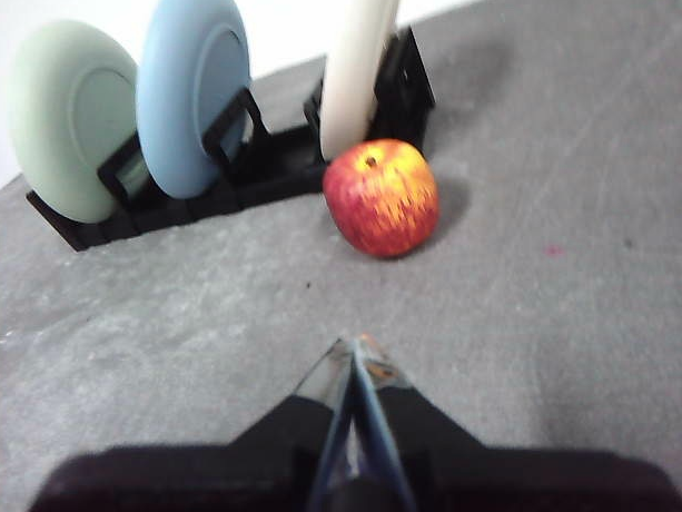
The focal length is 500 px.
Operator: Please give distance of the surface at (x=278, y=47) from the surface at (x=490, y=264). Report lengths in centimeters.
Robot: 62.2 centimetres
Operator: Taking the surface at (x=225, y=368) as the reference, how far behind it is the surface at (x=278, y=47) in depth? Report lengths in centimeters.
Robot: 46.7 centimetres
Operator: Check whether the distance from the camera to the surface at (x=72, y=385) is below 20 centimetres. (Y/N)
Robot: N
